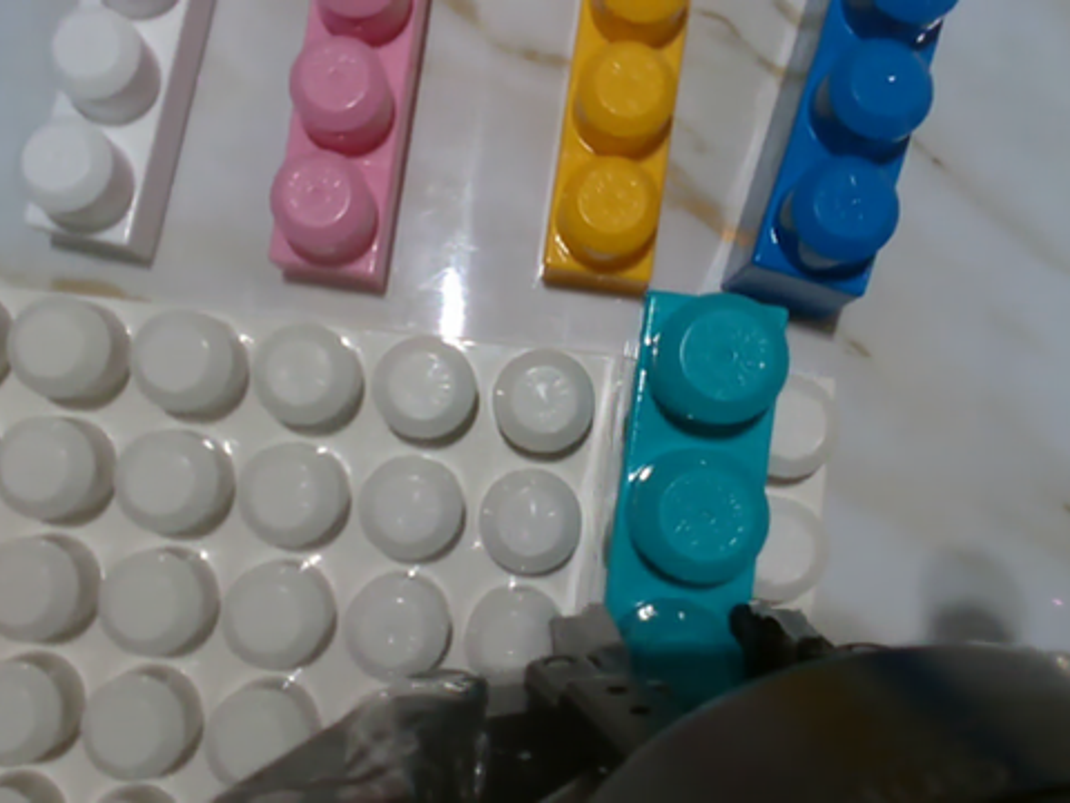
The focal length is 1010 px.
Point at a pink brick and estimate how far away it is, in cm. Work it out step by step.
Pixel: (360, 59)
Opposite edges: (291, 129), (405, 147)
Span in pixels = √((405 - 291)² + (147 - 129)²) = 115 px
True span ≈ 3.3 cm
Depth = focal length × true span / span in pixels = 1010 × 3.3 / 115 = 29.0 cm
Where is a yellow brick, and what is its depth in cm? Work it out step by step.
Pixel: (611, 166)
Opposite edges: (563, 134), (667, 149)
Span in pixels = √((667 - 563)² + (149 - 134)²) = 105 px
True span ≈ 3.0 cm
Depth = focal length × true span / span in pixels = 1010 × 3.0 / 105 = 28.9 cm
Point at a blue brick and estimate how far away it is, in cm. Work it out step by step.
Pixel: (834, 210)
Opposite edges: (793, 126), (902, 167)
Span in pixels = √((902 - 793)² + (167 - 126)²) = 116 px
True span ≈ 3.0 cm
Depth = focal length × true span / span in pixels = 1010 × 3.0 / 116 = 26.1 cm
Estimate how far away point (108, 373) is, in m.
0.27
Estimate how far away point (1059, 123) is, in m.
0.31
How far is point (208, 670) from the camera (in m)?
0.27
